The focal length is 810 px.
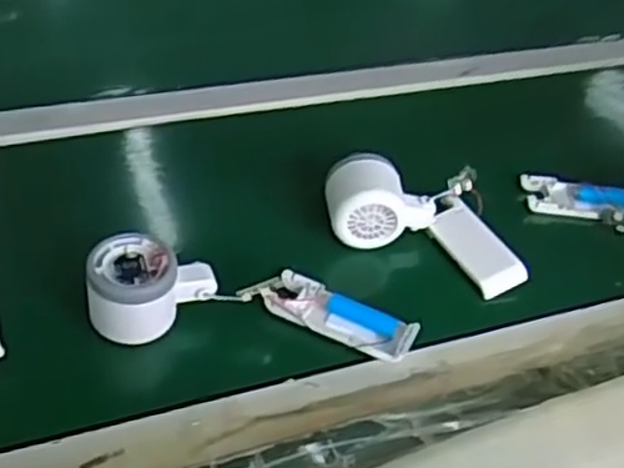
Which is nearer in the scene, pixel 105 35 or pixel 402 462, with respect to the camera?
pixel 402 462

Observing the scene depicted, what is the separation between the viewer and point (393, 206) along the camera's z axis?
0.616m

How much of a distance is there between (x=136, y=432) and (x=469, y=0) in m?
1.045

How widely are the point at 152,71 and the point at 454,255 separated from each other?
2.004ft

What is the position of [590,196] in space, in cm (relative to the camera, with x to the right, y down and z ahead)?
(23.9, -3.2, 71.9)

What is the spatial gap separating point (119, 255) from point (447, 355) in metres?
0.230

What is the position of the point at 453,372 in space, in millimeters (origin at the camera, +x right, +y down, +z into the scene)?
(94, 94, 554)

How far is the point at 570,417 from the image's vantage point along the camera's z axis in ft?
1.721

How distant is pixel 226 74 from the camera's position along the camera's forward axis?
120.4 cm

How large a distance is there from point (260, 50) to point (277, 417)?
2.723ft

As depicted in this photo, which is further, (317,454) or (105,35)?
(105,35)

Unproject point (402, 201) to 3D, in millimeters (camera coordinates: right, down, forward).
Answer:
(67, -24, 620)

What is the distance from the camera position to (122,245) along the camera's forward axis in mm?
536

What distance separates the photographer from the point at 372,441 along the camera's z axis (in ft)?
1.648

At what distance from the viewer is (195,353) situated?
1.915ft

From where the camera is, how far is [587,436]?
0.512 metres

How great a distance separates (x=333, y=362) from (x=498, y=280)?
15.0cm

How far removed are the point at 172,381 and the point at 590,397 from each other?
11.17 inches

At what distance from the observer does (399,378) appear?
53.8cm

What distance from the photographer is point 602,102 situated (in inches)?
79.03
